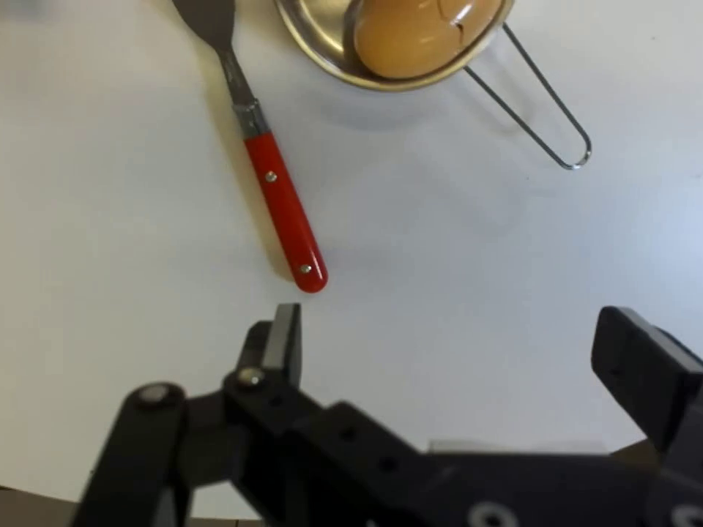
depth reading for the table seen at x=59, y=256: 28.2 centimeters
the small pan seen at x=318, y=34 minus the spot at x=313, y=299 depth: -5.9 centimeters
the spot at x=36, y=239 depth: 27.9 centimeters
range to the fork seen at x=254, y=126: 24.6 centimeters
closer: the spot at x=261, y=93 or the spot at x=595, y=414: The spot at x=261, y=93
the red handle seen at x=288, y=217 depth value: 26.2 centimeters
